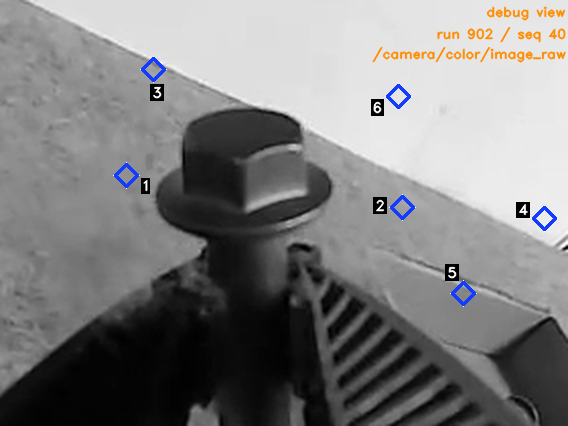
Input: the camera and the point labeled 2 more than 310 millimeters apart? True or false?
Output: true
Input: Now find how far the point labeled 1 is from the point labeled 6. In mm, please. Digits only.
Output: 281
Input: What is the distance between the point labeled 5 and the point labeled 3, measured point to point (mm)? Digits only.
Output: 192
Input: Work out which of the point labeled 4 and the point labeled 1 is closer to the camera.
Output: point labeled 1
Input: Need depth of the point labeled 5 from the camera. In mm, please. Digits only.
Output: 470
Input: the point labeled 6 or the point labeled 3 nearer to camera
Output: point labeled 3
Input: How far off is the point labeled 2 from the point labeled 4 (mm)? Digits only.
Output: 237
